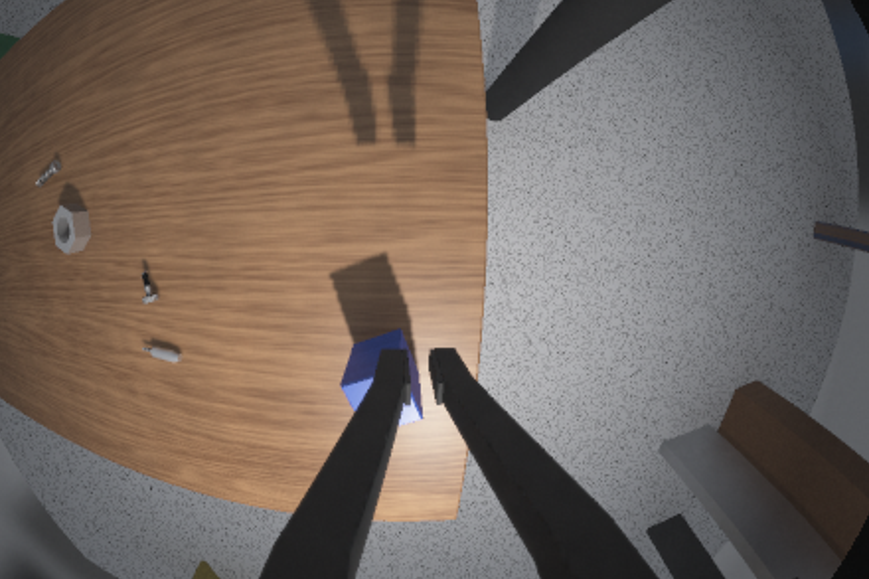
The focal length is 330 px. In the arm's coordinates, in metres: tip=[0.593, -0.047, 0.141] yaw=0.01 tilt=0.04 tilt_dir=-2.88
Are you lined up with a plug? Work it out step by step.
Plug: at (164, 354)
Going straight down, the gripper lands at: (411, 294)
Offset right in the image ≈ -0.195 m
Offset up in the image ≈ -0.050 m
Image right, in the arm's axes = (cos(yaw), sin(yaw)) = (cos(0.01), sin(0.01)) = (1.000, 0.010)
Image up, in the arm's axes = (-sin(yaw), cos(yaw)) = (-0.010, 1.000)
Move = offset right × image right + offset up × image up = -0.195 × (1.000, 0.010) + (-0.050) × (-0.010, 1.000) = (-0.195, -0.052) m
Goal = tip + move = (0.593, -0.047) + (-0.195, -0.052) = (0.398, -0.099) m
Distance to move = √((-0.195)² + (-0.052)²) = 0.202 m
Lined up (within 0.02 m)? 0.202 ≥ 0.02, so no
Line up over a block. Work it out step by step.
Block: at (364, 372)
Going straight down, the gripper lands at: (411, 294)
Offset right in the image ≈ -0.026 m
Offset up in the image ≈ -0.030 m
Image right, in the arm's axes = (cos(yaw), sin(yaw)) = (cos(0.01), sin(0.01)) = (1.000, 0.010)
Image up, in the arm's axes = (-sin(yaw), cos(yaw)) = (-0.010, 1.000)
Move = offset right × image right + offset up × image up = -0.026 × (1.000, 0.010) + (-0.030) × (-0.010, 1.000) = (-0.026, -0.030) m
Goal = tip + move = (0.593, -0.047) + (-0.026, -0.030) = (0.567, -0.077) m
Distance to move = √((-0.026)² + (-0.030)²) = 0.040 m
Already lined up (within 0.02 m)? 0.040 ≥ 0.02, so no
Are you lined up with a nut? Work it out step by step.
Nut: at (78, 228)
Going straight down, the gripper lands at: (411, 294)
Offset right in the image ≈ -0.277 m
Offset up in the image ≈ 0.059 m
Image right, in the arm's axes = (cos(yaw), sin(yaw)) = (cos(0.01), sin(0.01)) = (1.000, 0.010)
Image up, in the arm's axes = (-sin(yaw), cos(yaw)) = (-0.010, 1.000)
Move = offset right × image right + offset up × image up = -0.277 × (1.000, 0.010) + 0.059 × (-0.010, 1.000) = (-0.278, 0.056) m
Goal = tip + move = (0.593, -0.047) + (-0.278, 0.056) = (0.315, 0.009) m
Distance to move = √((-0.278)² + 0.056²) = 0.284 m
Lined up (within 0.02 m)? 0.284 ≥ 0.02, so no
